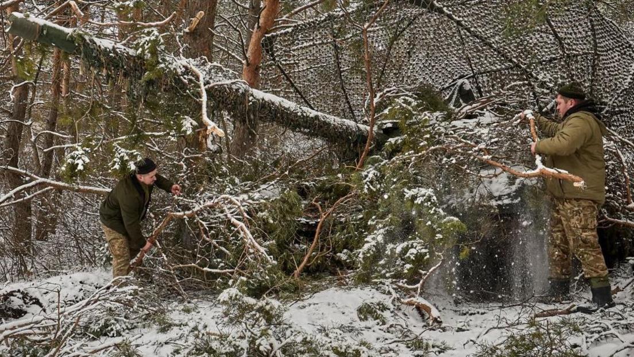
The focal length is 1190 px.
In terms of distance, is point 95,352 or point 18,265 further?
point 18,265

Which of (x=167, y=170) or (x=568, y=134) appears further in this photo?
(x=167, y=170)

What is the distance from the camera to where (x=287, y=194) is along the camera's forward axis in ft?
41.1

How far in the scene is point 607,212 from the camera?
478 inches

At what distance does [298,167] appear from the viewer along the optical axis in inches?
569

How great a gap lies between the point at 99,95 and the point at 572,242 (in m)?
6.24

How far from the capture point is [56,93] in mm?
18922

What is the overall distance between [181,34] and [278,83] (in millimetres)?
2933

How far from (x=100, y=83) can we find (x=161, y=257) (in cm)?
267

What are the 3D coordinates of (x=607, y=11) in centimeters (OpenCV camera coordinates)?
(325, -186, 1328)

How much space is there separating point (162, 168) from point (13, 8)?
18.3 ft

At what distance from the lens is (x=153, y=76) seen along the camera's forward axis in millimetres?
11242

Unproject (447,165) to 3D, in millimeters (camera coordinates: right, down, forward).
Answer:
(1266, -128, 11508)

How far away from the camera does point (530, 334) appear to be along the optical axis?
8.10 metres

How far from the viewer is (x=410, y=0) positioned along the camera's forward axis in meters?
13.8

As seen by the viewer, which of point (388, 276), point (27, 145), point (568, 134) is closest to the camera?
point (568, 134)

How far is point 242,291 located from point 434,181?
8.34 feet

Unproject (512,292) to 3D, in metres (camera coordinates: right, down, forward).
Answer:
(1.92, 1.12, 11.66)

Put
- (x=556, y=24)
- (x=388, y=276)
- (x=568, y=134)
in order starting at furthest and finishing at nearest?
(x=556, y=24)
(x=388, y=276)
(x=568, y=134)

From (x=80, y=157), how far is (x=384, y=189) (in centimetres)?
291

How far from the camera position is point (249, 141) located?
631 inches

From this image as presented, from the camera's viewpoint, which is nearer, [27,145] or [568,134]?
[568,134]

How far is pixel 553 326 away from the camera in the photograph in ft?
27.8
